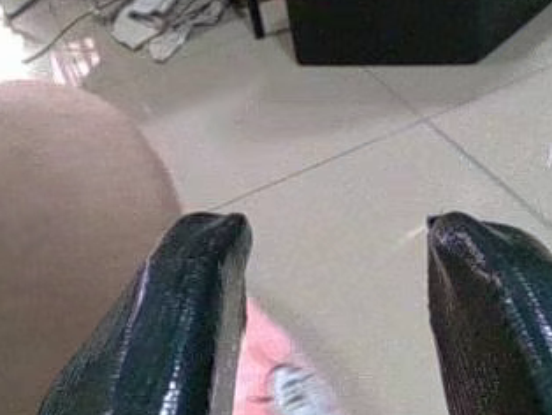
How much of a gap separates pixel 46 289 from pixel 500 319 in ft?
1.823

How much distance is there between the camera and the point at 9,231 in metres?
0.636

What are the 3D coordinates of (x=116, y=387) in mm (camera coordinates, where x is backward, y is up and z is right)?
(-63, -16, -14)

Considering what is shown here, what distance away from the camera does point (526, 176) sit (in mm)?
1084

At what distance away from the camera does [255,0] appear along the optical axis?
1.508 metres

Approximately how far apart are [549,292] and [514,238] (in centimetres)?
1.6

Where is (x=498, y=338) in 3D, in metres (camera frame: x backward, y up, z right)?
(-0.072, -0.013, 0.022)

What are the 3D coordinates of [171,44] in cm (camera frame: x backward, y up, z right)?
(-157.8, 36.1, -23.2)

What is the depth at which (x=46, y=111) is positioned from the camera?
31.37 inches

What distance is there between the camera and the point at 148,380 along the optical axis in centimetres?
6.3

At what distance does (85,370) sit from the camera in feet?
0.218

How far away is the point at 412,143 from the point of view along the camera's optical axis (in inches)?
47.05

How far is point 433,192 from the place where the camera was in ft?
3.607

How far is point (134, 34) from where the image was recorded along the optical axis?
1626 mm
